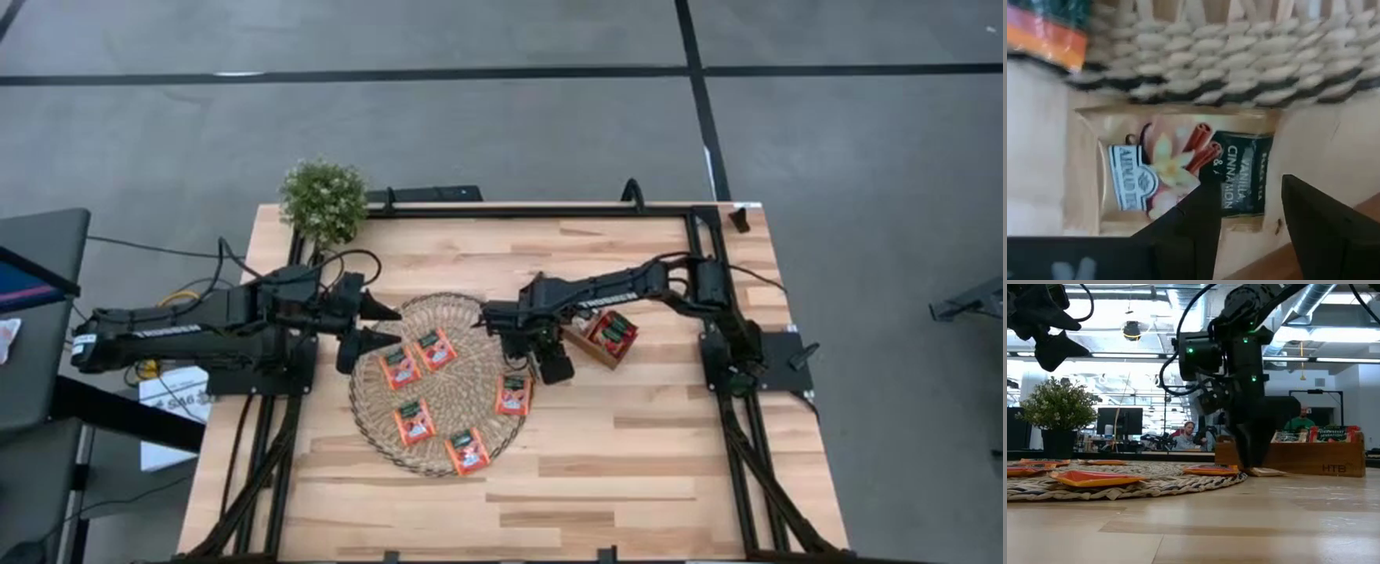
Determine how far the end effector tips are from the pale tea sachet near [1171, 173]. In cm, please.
Roughly 3 cm
